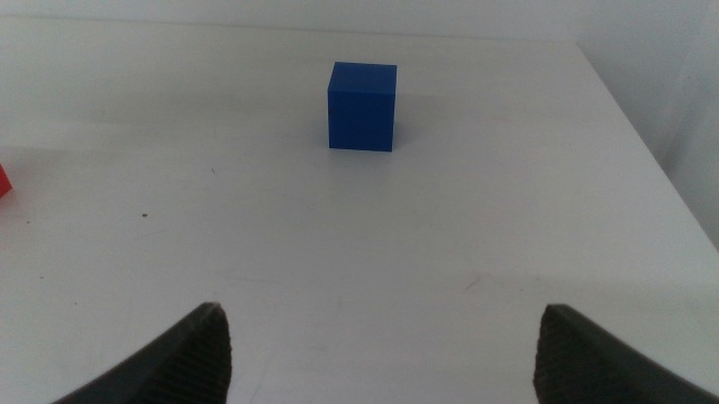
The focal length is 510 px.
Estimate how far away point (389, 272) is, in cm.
31.3
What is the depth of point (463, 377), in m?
0.26
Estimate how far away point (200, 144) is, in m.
0.42
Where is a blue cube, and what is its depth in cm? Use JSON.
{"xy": [363, 83], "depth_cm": 39.2}
